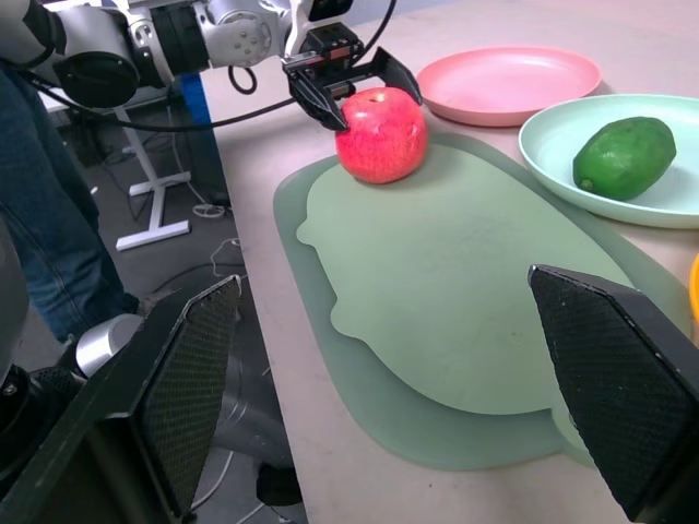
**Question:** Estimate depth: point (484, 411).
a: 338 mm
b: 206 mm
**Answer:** b

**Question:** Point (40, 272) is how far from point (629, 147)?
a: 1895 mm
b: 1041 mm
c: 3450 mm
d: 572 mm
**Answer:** b

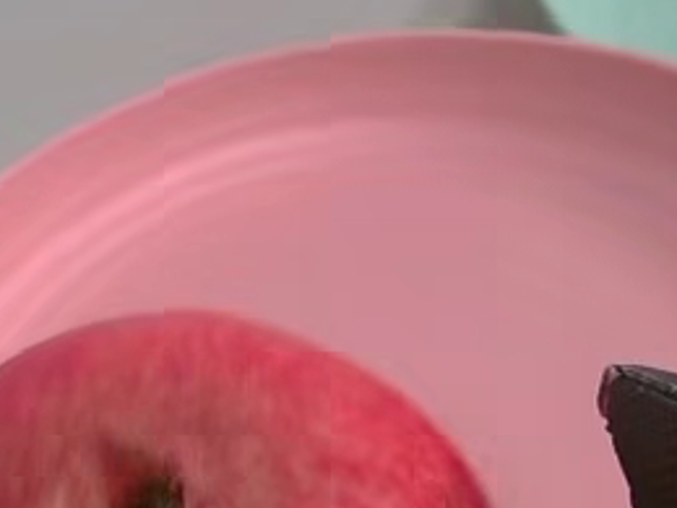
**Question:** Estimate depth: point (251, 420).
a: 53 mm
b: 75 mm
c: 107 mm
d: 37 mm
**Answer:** c

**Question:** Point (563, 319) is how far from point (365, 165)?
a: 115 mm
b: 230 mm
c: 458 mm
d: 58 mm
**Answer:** d

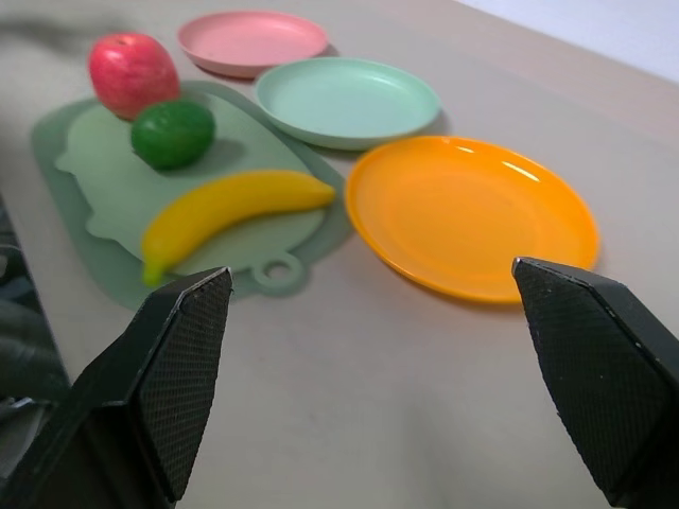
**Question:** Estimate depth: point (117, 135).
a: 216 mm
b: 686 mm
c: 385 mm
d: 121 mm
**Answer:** c

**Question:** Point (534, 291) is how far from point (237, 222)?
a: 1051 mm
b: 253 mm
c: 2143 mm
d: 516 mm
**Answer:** b

